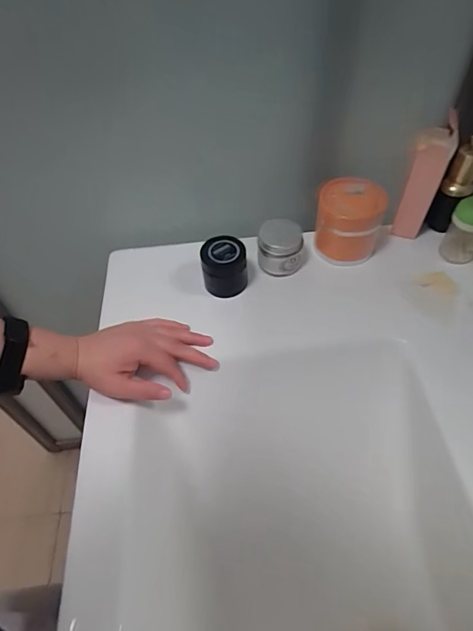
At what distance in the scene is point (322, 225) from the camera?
21.85 inches

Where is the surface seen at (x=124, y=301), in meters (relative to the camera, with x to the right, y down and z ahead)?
(-0.166, -0.021, 0.620)

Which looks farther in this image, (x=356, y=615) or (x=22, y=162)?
(x=22, y=162)

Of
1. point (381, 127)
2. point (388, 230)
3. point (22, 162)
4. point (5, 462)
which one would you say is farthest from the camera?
point (5, 462)

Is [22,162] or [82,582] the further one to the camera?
[22,162]

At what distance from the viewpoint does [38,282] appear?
664 millimetres

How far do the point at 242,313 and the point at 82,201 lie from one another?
0.859 ft

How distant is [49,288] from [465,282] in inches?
24.12

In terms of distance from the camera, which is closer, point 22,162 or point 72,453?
point 22,162

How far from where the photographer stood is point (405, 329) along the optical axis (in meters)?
0.51

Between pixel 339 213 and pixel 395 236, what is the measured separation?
0.399 ft

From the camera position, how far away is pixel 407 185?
22.40 inches

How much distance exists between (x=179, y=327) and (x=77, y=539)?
245mm

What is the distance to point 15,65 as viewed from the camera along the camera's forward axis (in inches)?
17.23

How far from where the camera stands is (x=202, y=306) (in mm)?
555

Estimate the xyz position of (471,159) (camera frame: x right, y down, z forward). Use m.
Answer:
(0.301, -0.200, 0.537)

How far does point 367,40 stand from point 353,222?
0.28 meters

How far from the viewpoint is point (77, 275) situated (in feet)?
2.14

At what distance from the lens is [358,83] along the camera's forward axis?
1.133 ft

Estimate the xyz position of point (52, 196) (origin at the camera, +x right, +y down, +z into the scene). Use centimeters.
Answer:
(-24.9, -16.0, 56.6)

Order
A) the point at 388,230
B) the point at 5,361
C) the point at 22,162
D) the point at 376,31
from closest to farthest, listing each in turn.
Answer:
the point at 376,31 < the point at 5,361 < the point at 22,162 < the point at 388,230

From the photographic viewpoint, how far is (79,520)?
43.1 centimetres

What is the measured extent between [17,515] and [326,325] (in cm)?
115.8
